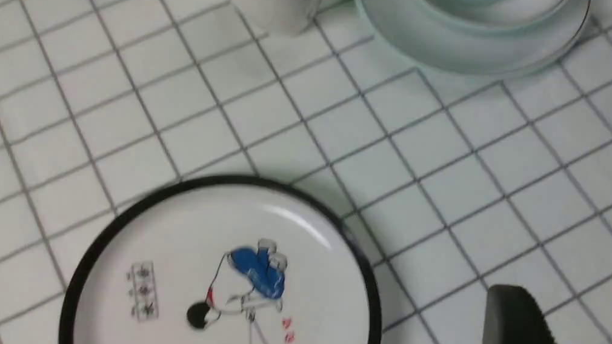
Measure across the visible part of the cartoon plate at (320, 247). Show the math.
Real size ~ 18.6 cm
Edges: (69, 286), (377, 286)
Size in the image = 377 - 69 = 308 px
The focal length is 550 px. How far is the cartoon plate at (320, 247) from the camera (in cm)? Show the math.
Depth = focal length * real size / size in the image = 550 * 18.6 / 308 = 33.2 cm
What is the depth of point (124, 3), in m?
0.422
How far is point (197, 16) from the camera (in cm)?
42.1
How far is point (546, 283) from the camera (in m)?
0.364
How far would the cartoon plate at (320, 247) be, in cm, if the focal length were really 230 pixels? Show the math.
Depth = focal length * real size / size in the image = 230 * 18.6 / 308 = 13.9 cm
